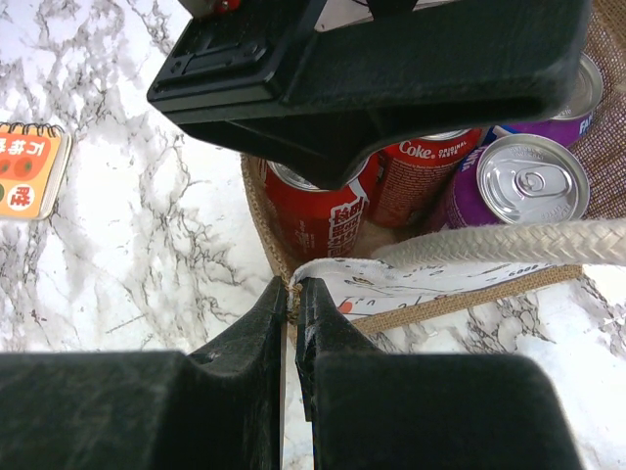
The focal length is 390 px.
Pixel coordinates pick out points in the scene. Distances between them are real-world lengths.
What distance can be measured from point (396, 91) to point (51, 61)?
0.42 meters

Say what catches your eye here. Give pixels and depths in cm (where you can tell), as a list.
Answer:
- rope handle (509,245)
- notebook (24,171): 31.2 cm

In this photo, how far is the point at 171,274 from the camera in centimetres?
29.1

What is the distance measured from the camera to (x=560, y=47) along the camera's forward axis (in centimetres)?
5.5

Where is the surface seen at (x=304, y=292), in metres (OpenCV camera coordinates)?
(-0.003, 0.018, 0.125)

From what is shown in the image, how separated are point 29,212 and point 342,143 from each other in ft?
0.96

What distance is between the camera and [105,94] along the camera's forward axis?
0.35m

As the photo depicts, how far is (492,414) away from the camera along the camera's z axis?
0.102 feet

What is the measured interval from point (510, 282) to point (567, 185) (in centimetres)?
10.8

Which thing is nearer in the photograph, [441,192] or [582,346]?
[441,192]

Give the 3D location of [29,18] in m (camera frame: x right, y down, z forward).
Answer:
(-0.287, -0.220, 0.384)

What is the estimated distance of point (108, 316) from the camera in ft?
0.92

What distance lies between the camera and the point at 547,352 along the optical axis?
0.878 ft

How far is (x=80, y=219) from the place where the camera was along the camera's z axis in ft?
1.01

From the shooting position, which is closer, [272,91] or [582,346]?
[272,91]

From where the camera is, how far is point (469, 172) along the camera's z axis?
0.19 metres

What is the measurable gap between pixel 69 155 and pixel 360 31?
332 millimetres

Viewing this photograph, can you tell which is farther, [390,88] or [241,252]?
[241,252]
